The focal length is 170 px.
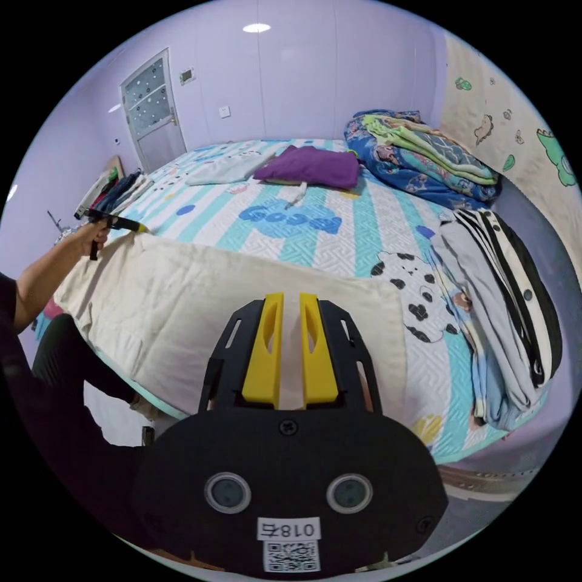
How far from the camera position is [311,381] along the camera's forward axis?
0.213 ft

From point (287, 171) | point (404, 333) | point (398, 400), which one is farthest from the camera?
point (287, 171)

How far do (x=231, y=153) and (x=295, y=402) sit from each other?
1210 mm

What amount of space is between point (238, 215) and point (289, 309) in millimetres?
263

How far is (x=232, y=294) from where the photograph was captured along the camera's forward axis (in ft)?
0.677

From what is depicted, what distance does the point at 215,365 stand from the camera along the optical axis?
7.0 cm

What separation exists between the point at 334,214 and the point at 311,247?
126 millimetres

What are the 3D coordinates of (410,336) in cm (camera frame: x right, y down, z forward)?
(14.7, 4.9, 17.7)

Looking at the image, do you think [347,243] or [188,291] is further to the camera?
[347,243]

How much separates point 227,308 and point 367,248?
24.3 centimetres

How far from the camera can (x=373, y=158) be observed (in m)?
0.368

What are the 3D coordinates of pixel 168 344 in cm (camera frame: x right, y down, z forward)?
(-14.6, 5.8, 16.8)

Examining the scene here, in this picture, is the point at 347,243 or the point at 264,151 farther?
the point at 264,151

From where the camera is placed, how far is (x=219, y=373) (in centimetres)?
6.8

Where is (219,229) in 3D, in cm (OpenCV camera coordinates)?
(-14.4, -13.5, 31.2)

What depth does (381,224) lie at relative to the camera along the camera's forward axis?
0.312 metres

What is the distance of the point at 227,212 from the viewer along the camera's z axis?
35.0 cm

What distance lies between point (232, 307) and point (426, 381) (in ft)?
0.803

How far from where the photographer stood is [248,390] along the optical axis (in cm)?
6.1

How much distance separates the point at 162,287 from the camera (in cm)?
20.7

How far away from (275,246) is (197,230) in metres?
0.193

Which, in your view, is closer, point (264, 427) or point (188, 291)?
point (264, 427)

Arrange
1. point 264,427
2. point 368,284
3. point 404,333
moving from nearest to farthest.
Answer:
point 264,427, point 404,333, point 368,284
